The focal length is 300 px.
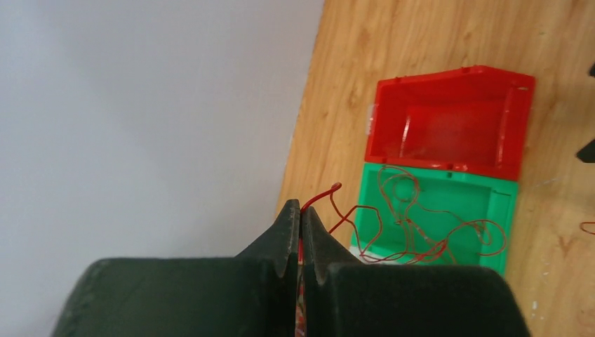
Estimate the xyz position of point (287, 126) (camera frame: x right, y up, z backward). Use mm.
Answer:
(-35, 100, -674)

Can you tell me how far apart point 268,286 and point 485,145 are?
427 mm

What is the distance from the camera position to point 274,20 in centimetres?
59.8

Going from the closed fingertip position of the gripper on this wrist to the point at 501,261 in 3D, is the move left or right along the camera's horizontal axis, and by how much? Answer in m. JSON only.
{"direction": "right", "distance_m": 0.223}

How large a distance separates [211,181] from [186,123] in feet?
0.394

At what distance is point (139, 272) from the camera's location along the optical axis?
0.034m

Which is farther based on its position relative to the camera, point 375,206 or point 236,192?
point 236,192

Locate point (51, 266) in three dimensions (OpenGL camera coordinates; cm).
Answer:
(-37.9, -14.3, -45.2)

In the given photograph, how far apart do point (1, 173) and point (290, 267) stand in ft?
1.665

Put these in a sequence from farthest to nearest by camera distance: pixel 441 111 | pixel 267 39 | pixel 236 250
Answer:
pixel 236 250 → pixel 267 39 → pixel 441 111

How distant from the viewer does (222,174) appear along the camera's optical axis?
1.970ft

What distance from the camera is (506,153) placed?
337mm

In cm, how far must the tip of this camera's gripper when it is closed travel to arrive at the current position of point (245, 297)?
11.7

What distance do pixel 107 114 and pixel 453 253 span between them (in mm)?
538

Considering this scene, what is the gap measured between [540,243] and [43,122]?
64.4cm

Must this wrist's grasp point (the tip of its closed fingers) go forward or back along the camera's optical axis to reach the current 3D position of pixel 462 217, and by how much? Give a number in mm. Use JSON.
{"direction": "forward", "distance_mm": 252}

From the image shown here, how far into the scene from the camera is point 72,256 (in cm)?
46.5

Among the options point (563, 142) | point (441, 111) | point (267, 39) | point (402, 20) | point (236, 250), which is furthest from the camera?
point (236, 250)

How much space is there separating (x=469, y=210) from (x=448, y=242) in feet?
0.170

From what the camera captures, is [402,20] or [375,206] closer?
[375,206]

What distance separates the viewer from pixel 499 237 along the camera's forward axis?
13.26 inches

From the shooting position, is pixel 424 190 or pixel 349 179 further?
pixel 349 179

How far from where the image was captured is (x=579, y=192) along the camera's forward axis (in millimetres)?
320

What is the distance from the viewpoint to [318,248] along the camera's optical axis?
88 millimetres

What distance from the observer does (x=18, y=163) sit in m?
0.402

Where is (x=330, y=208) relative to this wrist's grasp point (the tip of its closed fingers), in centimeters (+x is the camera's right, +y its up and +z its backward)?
(5.3, -5.3, -43.1)

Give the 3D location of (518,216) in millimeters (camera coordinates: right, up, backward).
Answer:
(257, -53, -357)
